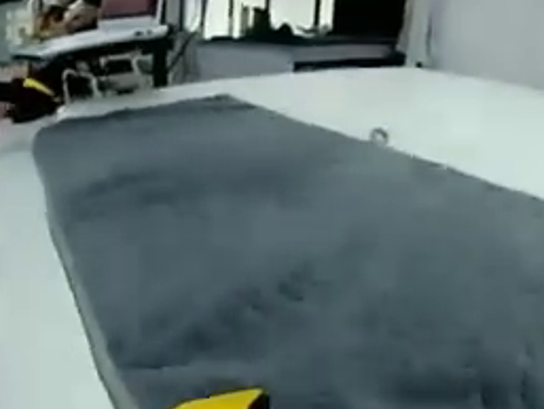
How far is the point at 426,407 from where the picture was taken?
Around 0.144 metres.
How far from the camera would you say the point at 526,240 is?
Around 0.253 metres.
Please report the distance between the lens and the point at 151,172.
Around 0.406 metres.
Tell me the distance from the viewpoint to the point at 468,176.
Around 0.368 metres.
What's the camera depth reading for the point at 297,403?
Around 0.155 metres.
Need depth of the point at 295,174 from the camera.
Around 0.388 metres.
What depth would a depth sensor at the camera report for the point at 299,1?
Around 4.716 metres.
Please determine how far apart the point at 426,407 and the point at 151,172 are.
Around 0.327 metres.
